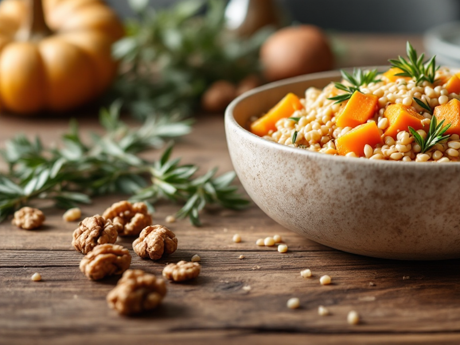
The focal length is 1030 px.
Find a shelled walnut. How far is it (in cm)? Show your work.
Location: (136, 293)
Edge pixels: (106, 302), (166, 283)
Apparent size = sqrt((166 - 106)^2 + (302 - 283)^2) = 63 px
True size: about 3.4 cm
Distance = focal length * true size / apparent size = 1030 * 3.4 / 63 = 55.6 cm
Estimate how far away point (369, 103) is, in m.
0.62
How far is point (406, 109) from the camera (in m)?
0.61
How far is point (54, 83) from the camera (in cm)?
83.6
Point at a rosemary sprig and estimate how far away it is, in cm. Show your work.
Location: (354, 82)
Edge pixels: (328, 99), (377, 70)
Apparent size = sqrt((377 - 328)^2 + (99 - 70)^2) = 57 px
True size: about 3.5 cm
Distance = focal length * true size / apparent size = 1030 * 3.5 / 57 = 63.2 cm
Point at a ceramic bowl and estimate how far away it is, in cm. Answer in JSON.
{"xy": [415, 189], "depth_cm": 56.0}
